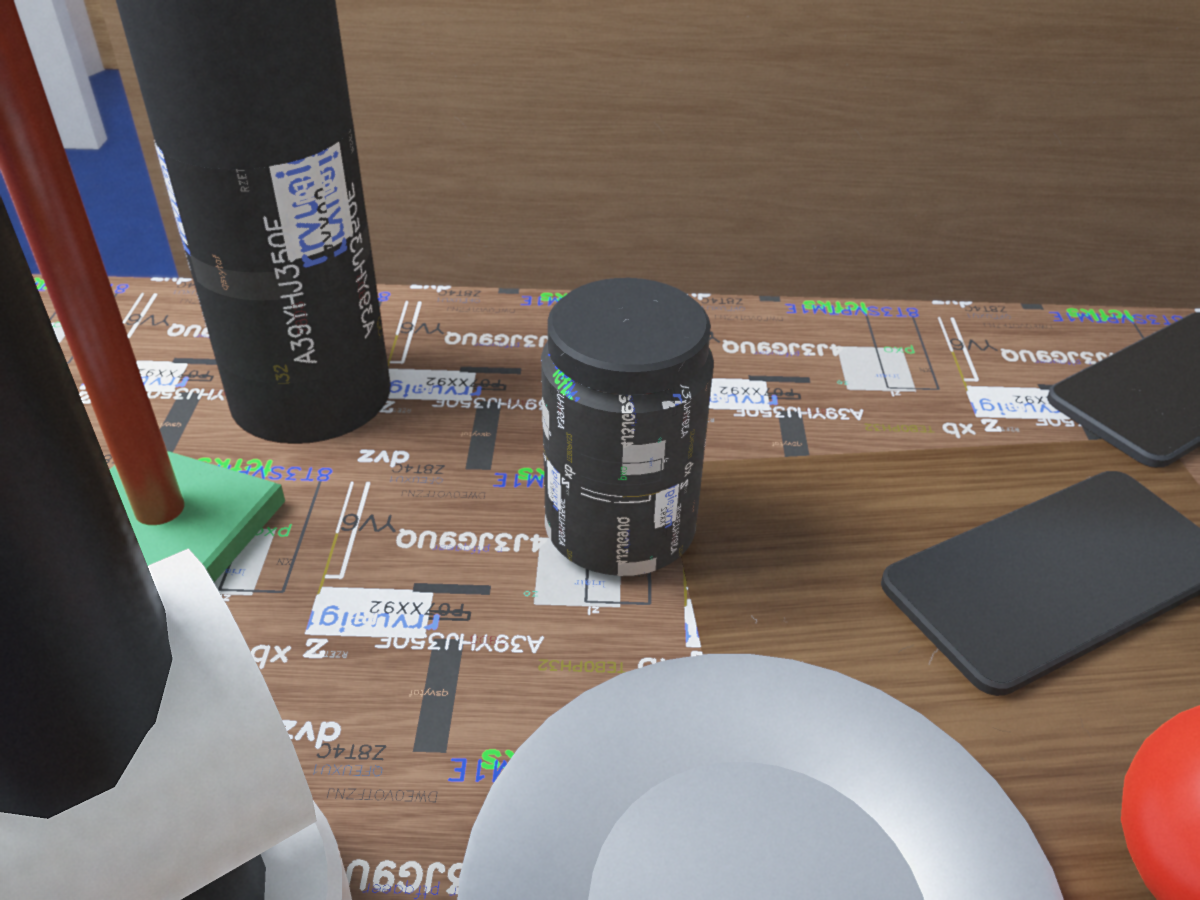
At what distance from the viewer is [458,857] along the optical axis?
1.239ft

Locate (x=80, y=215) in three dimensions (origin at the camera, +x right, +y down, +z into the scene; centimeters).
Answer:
(-19.2, -8.7, 38.6)

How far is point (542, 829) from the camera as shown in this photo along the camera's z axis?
37.4 centimetres

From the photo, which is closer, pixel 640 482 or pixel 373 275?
pixel 640 482

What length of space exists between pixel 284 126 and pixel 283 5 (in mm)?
49

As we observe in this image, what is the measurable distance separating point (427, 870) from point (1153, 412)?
1.456 ft

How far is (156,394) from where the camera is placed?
1.891 feet

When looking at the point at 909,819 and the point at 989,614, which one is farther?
the point at 989,614

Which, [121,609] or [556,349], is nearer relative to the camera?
[121,609]

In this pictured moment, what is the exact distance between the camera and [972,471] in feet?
1.769

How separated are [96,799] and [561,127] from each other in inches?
28.09

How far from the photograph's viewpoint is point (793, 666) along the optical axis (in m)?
0.426

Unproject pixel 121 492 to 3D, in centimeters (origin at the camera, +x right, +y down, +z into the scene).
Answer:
(-22.8, 2.0, 49.6)

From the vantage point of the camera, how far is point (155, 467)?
46.2cm

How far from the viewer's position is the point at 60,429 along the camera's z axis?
202 millimetres

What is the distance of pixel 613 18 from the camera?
79.9cm

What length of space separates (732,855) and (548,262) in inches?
25.82

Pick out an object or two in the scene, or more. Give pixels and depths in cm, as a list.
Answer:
- phone [1049, 580]: 47.2 cm
